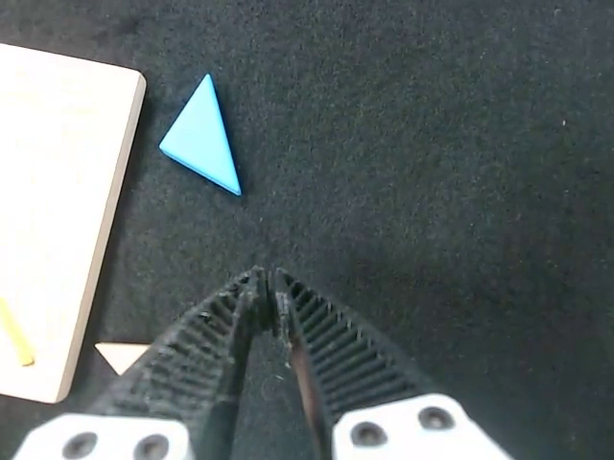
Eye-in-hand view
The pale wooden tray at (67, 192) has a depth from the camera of 15.6 centimeters.
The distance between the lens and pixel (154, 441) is 7.4 centimeters.
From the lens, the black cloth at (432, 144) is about 17.3 centimeters away.
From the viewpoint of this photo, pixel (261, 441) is 15.2 centimeters away.
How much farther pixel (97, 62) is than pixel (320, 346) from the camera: 6.6 centimeters.
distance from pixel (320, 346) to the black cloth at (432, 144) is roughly 10.6 centimeters
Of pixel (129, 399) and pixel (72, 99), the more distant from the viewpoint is pixel (72, 99).
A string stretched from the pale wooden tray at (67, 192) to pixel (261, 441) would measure 11.1 centimeters.
